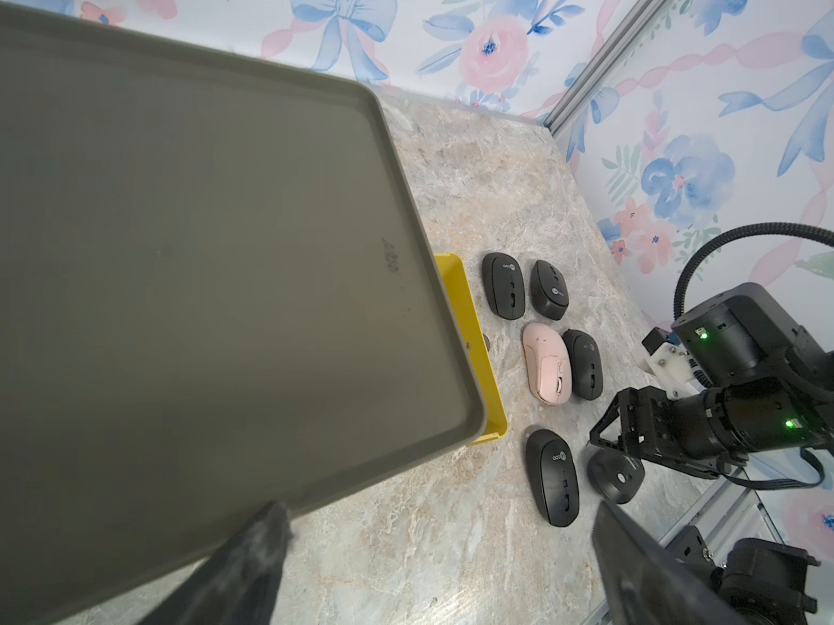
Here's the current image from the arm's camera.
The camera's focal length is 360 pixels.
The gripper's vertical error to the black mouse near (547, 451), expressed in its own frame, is 23.0 centimetres down.
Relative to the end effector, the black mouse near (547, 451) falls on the right.
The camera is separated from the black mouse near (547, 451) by 40.8 centimetres.
